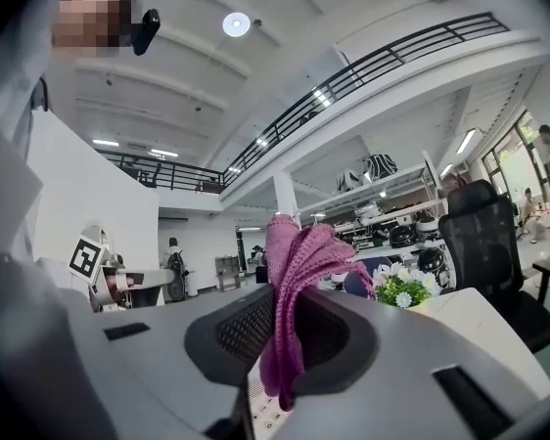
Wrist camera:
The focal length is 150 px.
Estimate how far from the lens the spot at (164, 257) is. ~3.72 metres
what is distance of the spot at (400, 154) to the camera ~2.40 metres
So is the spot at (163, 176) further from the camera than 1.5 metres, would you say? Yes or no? yes
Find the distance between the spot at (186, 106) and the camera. ~3.94 metres
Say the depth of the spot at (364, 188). ~1.57 metres
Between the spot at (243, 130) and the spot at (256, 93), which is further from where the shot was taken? the spot at (243, 130)
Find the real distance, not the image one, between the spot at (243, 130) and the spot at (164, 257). ~5.30 metres
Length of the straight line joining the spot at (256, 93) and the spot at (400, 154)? ~4.12 metres
